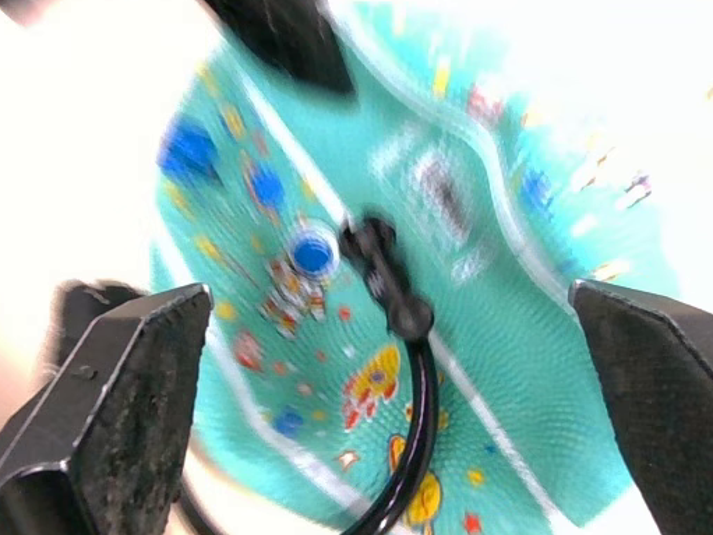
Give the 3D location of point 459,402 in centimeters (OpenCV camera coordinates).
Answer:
(3.1, 4.1, 16.5)

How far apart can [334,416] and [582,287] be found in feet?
0.312

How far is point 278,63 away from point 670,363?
143 millimetres

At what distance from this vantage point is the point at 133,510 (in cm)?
6.7

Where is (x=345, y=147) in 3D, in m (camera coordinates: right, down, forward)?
(-0.004, -0.042, 0.190)

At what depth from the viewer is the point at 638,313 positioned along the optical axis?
8.2cm

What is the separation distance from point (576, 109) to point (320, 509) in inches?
5.25

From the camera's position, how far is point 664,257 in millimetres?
139

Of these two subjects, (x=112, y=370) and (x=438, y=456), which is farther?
(x=438, y=456)

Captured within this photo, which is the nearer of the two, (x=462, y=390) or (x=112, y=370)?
(x=112, y=370)

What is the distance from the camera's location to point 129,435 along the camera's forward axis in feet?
0.216

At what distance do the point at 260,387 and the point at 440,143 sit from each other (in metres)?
0.096

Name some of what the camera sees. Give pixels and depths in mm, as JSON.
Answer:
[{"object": "thin black hose", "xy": [394, 482], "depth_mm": 150}]

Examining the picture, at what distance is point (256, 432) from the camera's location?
0.166 metres

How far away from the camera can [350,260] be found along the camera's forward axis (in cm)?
18.7

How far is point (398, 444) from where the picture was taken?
0.525 feet

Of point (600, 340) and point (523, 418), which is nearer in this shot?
point (600, 340)

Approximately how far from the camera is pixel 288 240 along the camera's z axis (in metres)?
0.191
